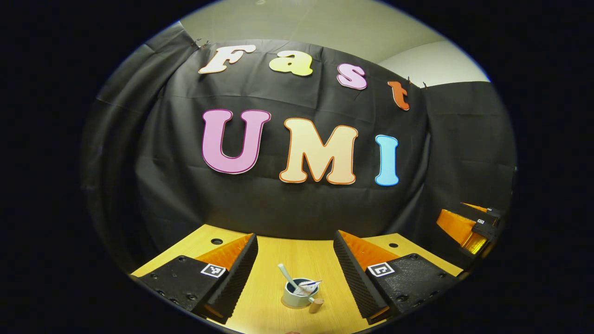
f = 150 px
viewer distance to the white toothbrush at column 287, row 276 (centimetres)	24.5
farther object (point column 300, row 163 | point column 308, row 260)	point column 300, row 163
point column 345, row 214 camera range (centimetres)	65.1
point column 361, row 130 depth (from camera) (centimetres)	64.0
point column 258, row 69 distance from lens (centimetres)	59.1
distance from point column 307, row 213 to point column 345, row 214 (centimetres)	18.6
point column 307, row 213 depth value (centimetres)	63.6
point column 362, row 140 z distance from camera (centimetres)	64.2
